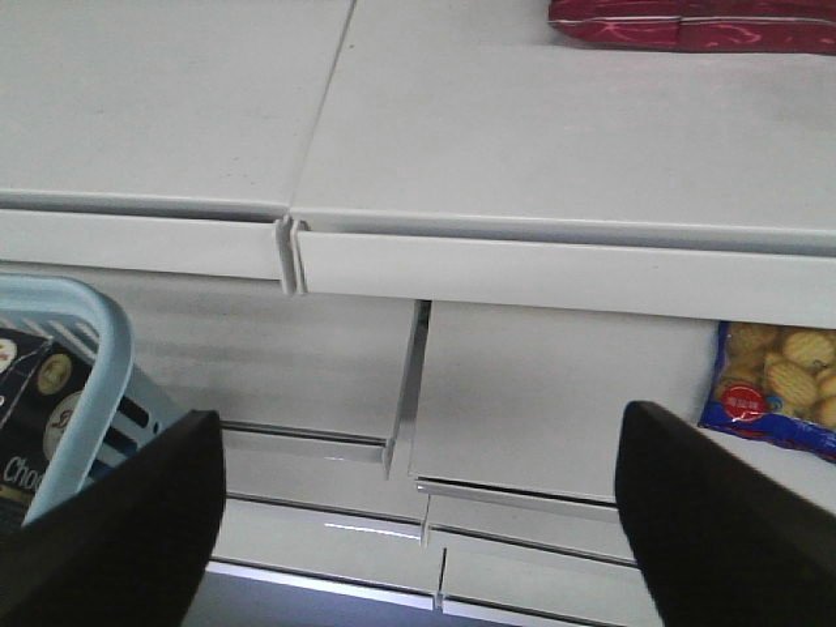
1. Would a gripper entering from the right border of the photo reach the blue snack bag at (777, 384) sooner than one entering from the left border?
yes
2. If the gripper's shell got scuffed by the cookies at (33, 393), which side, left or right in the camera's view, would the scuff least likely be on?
right
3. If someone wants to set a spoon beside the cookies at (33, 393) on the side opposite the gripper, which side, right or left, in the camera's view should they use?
left
